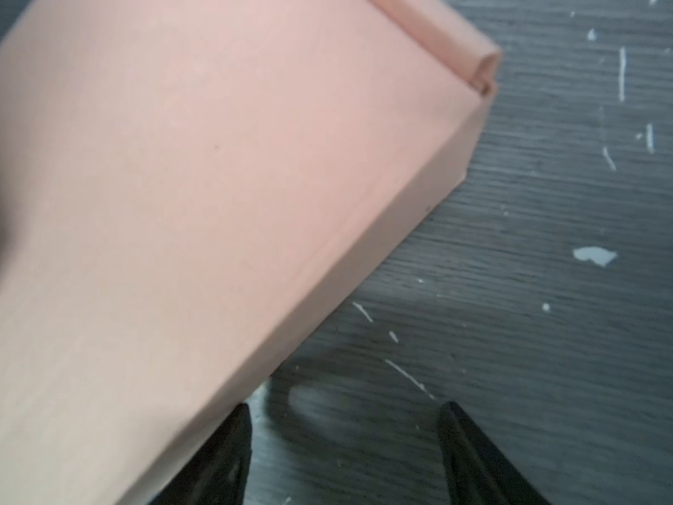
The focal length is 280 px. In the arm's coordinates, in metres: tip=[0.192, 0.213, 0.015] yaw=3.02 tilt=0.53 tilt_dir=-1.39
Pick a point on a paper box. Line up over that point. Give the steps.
Paper box: pixel (215, 151)
Spot straight below the gripper: (348, 405)
Gap right in the image ≈ -0.025 m
Gap up in the image ≈ 0.073 m
Image right, in the arm's axes = (cos(yaw), sin(yaw)) = (cos(3.02), sin(3.02)) = (-0.993, 0.121)
Image up, in the arm's axes = (-sin(yaw), cos(yaw)) = (-0.121, -0.993)
Move = gap right * image right + gap up * image up = -0.025 * (-0.993, 0.121) + 0.073 * (-0.121, -0.993) = (0.016, -0.076) m
Target = tip + move = (0.192, 0.213) + (0.016, -0.076) = (0.208, 0.137) m
Distance to move = sqrt(0.016^2 + (-0.076)^2) = 0.078 m
Lined up to begin with (within 0.02 m)? 0.078 >= 0.02, so no
